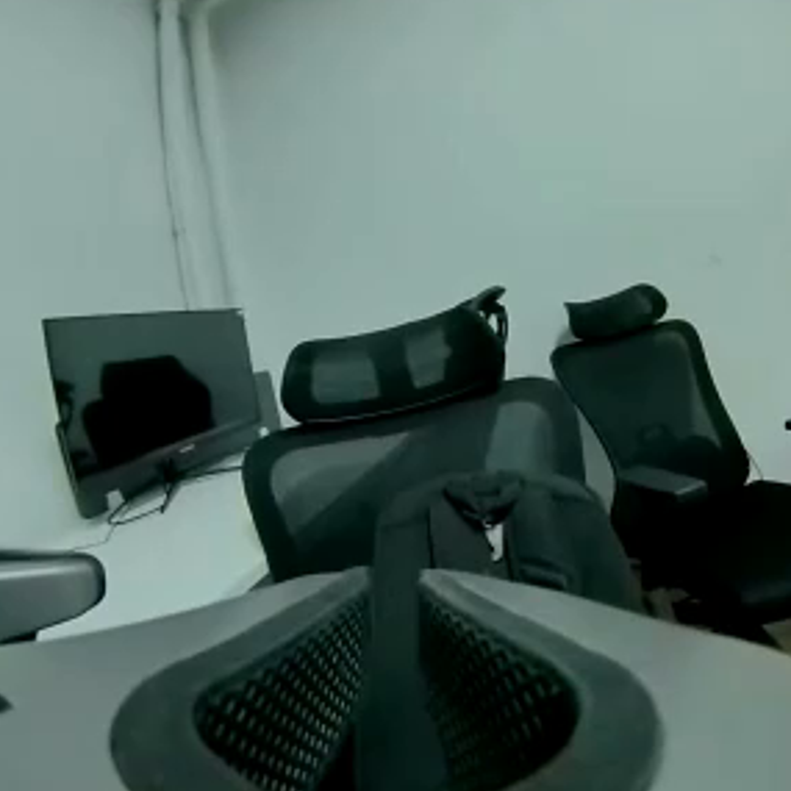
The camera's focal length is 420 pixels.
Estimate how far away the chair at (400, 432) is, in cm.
70.3
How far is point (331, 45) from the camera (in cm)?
158.8
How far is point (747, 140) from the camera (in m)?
1.167
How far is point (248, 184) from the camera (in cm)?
170.7
